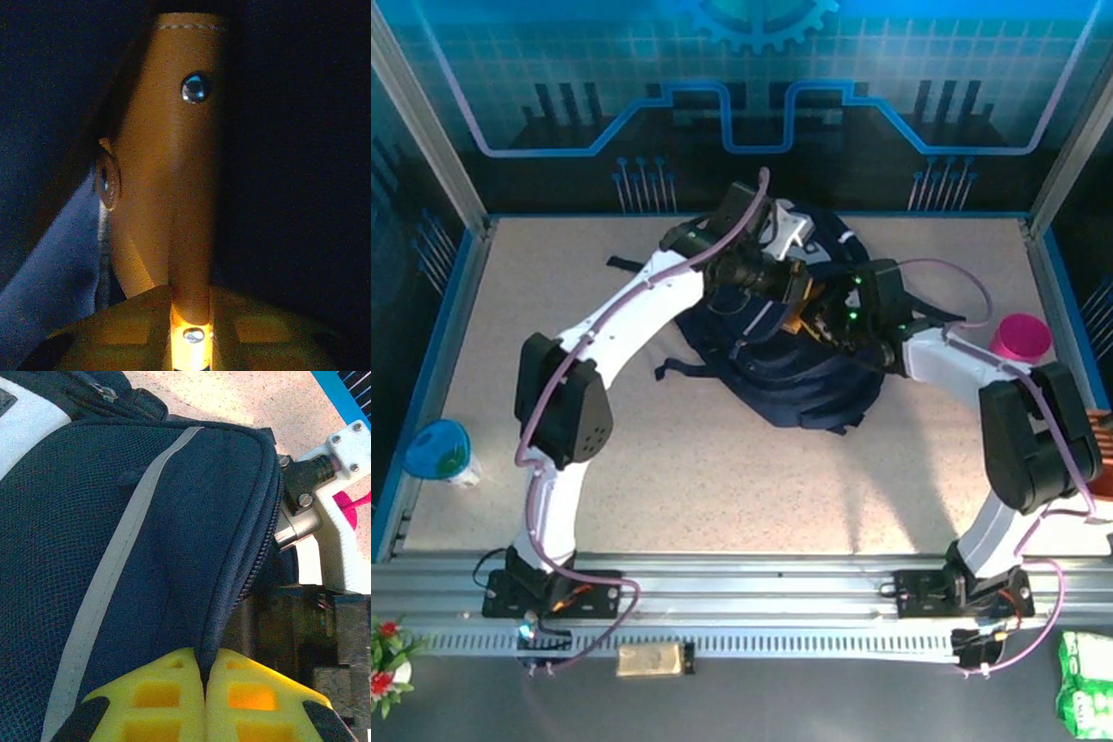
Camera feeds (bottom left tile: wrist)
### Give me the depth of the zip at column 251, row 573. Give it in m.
Looks like 0.093 meters.

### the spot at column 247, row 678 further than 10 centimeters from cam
No.

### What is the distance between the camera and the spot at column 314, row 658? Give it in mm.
The camera is 107 millimeters from the spot at column 314, row 658.

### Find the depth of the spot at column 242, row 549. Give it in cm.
It's about 9.0 centimeters away.

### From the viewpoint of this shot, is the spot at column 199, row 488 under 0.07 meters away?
No.

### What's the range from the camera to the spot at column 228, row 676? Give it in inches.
About 2.8 inches.

